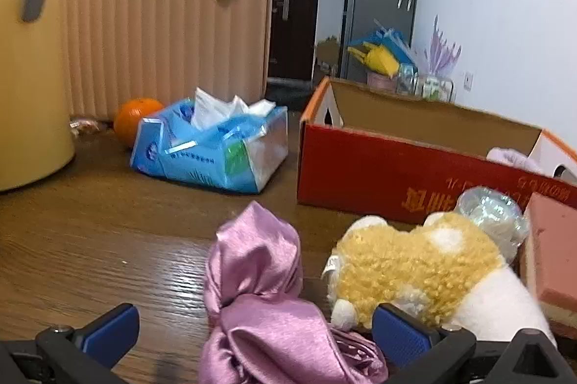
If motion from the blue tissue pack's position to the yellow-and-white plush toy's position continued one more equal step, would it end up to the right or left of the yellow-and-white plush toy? right
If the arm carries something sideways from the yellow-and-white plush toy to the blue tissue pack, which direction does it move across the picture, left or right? left
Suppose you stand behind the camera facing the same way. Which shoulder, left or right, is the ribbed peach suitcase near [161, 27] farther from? right
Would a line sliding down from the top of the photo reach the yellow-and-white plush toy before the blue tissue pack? no
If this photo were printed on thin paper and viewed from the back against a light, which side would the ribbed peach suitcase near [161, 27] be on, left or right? right
